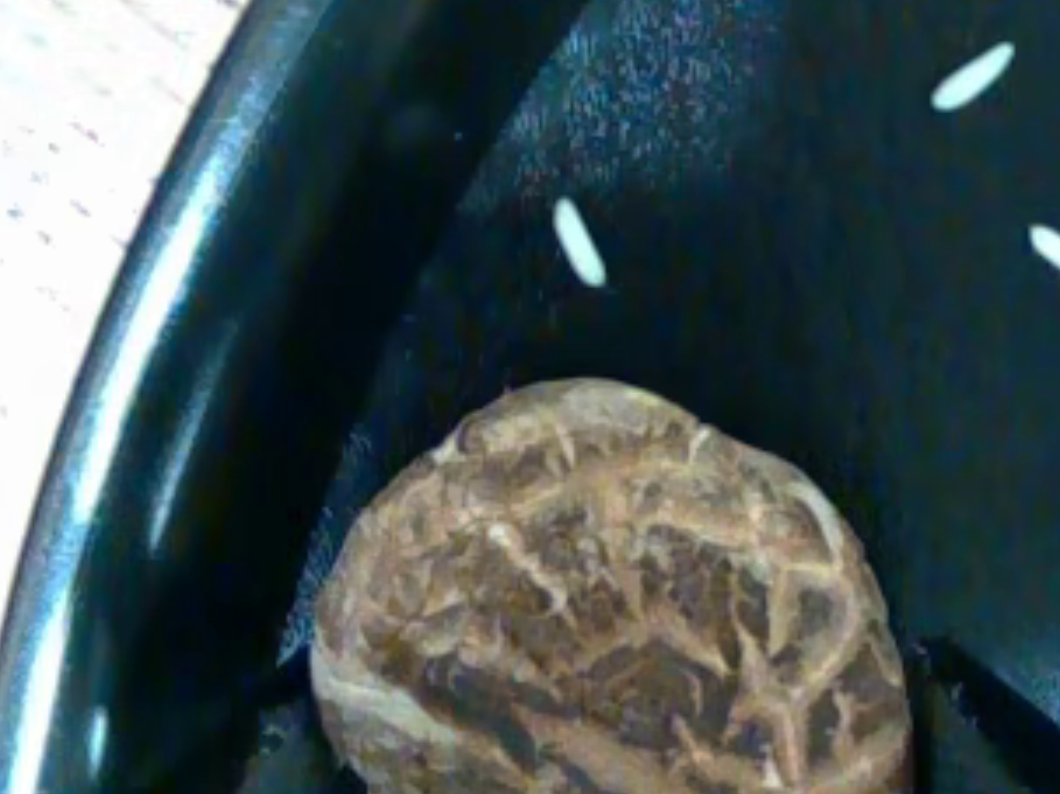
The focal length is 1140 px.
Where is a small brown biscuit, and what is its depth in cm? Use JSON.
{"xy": [620, 631], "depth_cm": 7.4}
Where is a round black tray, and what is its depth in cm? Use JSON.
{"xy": [204, 369], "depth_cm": 7.1}
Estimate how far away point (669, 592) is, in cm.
7.5
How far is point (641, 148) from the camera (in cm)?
8.4
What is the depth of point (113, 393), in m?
0.070
